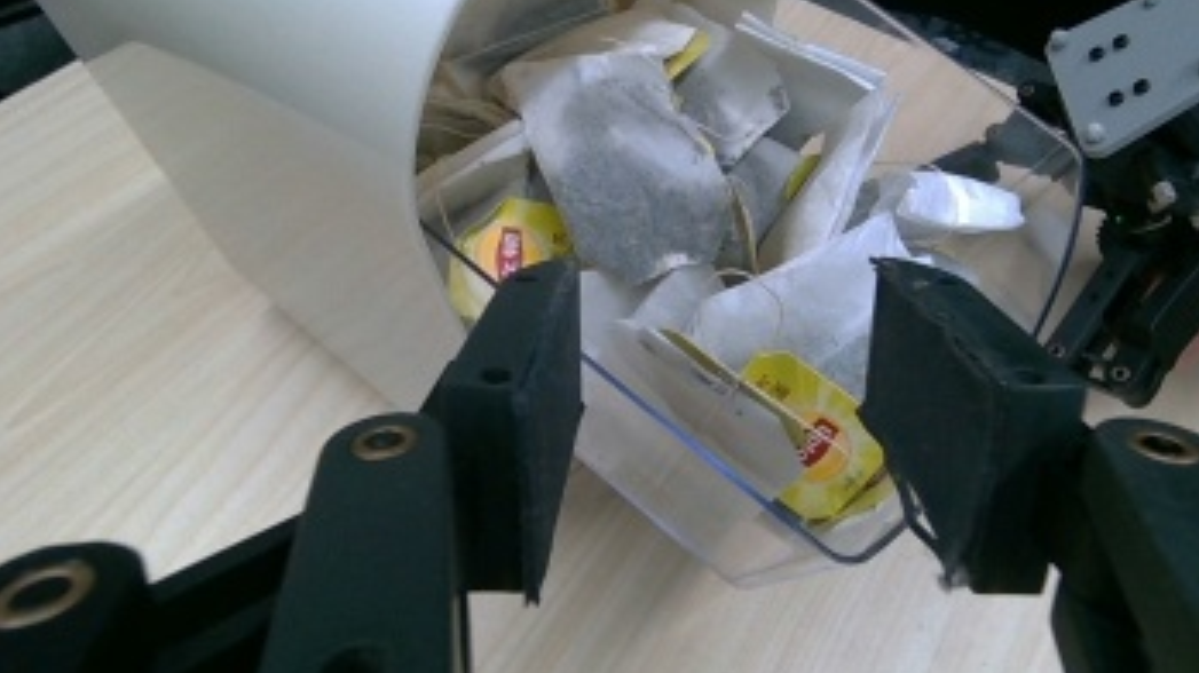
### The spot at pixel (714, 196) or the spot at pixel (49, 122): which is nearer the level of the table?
The spot at pixel (49, 122)

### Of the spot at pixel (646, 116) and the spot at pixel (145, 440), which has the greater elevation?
The spot at pixel (646, 116)

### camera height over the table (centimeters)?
27.2 centimetres

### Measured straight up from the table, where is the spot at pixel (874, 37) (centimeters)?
15.1 centimetres

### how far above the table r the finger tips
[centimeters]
17.5 centimetres

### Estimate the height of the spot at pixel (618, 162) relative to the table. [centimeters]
14.9 centimetres

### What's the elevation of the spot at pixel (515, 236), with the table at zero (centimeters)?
13.3 centimetres

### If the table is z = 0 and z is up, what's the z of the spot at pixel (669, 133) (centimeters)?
14.9 centimetres

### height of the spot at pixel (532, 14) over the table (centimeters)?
13.9 centimetres

